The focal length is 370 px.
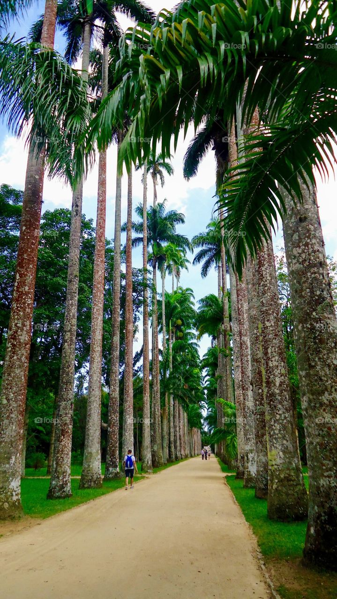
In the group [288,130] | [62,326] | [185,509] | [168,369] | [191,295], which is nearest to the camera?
[288,130]

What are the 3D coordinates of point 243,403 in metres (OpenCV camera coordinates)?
(3.39, 4.69, 16.78)

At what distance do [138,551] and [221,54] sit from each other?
256 inches

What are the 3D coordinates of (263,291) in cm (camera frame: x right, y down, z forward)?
(234, -19, 916)

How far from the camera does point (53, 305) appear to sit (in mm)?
21516

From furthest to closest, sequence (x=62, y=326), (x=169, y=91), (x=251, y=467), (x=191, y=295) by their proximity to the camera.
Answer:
(x=191, y=295)
(x=62, y=326)
(x=251, y=467)
(x=169, y=91)

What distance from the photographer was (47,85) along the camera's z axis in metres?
7.73

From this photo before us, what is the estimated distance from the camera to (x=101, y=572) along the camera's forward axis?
476cm

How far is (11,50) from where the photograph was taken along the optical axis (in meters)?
8.15

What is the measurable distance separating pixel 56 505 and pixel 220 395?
99.5 ft

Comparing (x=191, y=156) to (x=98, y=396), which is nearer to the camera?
(x=98, y=396)

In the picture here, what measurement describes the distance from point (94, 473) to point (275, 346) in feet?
32.1

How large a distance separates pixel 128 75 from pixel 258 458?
1010 cm

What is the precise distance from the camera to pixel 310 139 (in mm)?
3625

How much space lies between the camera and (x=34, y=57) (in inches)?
313

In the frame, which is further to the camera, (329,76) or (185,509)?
(185,509)

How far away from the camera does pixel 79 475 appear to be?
2373 cm

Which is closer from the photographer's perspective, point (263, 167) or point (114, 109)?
point (114, 109)

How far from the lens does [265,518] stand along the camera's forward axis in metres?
7.68

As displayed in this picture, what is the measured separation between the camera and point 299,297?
5.24m

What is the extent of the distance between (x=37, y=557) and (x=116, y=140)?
21046 millimetres

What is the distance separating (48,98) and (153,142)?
5.58 meters

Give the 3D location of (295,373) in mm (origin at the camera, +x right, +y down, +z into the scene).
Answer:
(6272, 3682, 18406)
